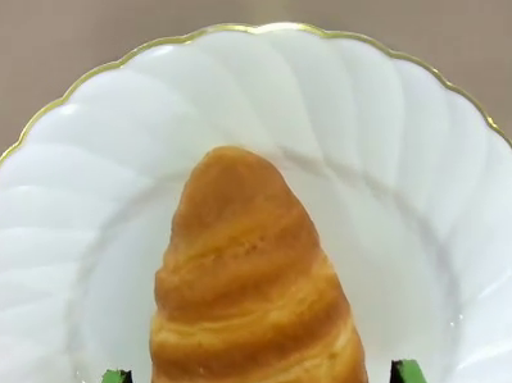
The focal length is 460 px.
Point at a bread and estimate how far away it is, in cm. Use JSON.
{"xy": [257, 319], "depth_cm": 11.9}
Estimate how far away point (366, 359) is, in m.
0.165
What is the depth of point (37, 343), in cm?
15.7
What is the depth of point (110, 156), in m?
0.134
